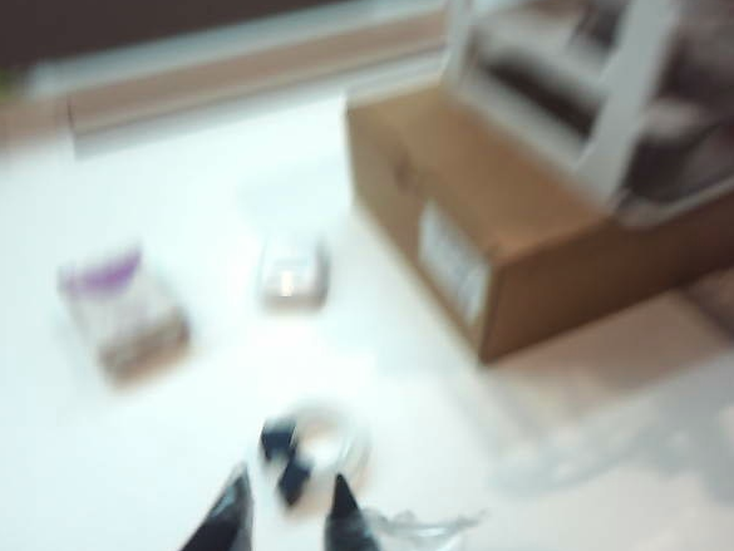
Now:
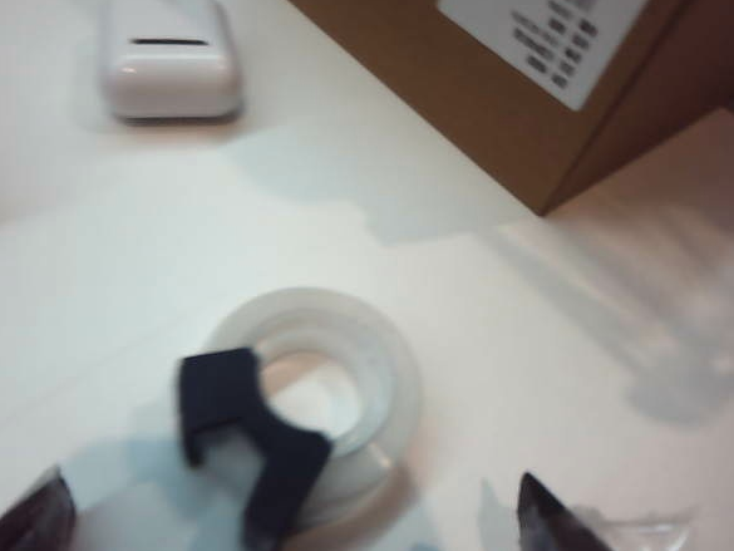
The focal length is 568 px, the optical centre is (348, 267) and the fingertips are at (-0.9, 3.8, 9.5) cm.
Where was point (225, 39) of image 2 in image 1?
[317, 263]
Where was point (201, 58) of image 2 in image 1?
[303, 275]
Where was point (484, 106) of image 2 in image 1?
[444, 307]
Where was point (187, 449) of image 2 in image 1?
[266, 456]
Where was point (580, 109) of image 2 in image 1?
[473, 324]
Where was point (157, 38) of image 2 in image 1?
[286, 261]
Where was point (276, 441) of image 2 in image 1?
[293, 456]
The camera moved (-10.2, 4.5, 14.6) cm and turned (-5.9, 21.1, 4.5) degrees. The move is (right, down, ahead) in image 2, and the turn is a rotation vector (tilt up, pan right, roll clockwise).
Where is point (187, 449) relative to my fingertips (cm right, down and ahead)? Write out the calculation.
Same point in image 1: (266, 456)
Lens distortion: small
Corrected for the turn = (266, 456) rotated by (5.9, -21.1, -4.5) degrees = (51, 427)
Disparity in x = 51 − 187 = -136 px
Pixels from centre = 51 − 348 = -297 px
Depth = (focal length × move right − pixels from centre × move ahead) / disparity = (568 × (-10.2) − (-297) × 14.6) / (-136) = (-5793.6 − (-4336.2)) / (-136) = -1457.4 / (-136) = 10.7 cm
Right of the camera = (x − centre x) × depth / focal length = (187 − 348) × 10.7 / 568 = -3.0 cm
Down from the camera = (y − centre y) × depth / focal length = (449 − 267) × 10.7 / 568 = 3.4 cm
From the fingertips = (right, down, depth) − fingertips = (-3.0, 3.4, 10.7) − (-0.9, 3.8, 9.5) = (-2.1, -0.4, 1.2) cm
Between the fingers? maybe
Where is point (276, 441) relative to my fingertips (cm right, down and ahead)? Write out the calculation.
Same point in image 1: (293, 456)
Lens distortion: small
Corrected for the turn = (293, 456) rotated by (5.9, -21.1, -4.5) degrees = (84, 421)
Disparity in x = 84 − 276 = -192 px
Pixels from centre = 84 − 348 = -264 px
Depth = (focal length × move right − pixels from centre × move ahead) / disparity = (568 × (-10.2) − (-264) × 14.6) / (-192) = (-5793.6 − (-3854.4)) / (-192) = -1939.2 / (-192) = 10.1 cm
Right of the camera = (x − centre x) × depth / focal length = (276 − 348) × 10.1 / 568 = -1.3 cm
Down from the camera = (y − centre y) × depth / focal length = (441 − 267) × 10.1 / 568 = 3.1 cm
From the fingertips = (right, down, depth) − fingertips = (-1.3, 3.1, 10.1) − (-0.9, 3.8, 9.5) = (-0.4, -0.7, 0.6) cm
Between the fingers? maybe
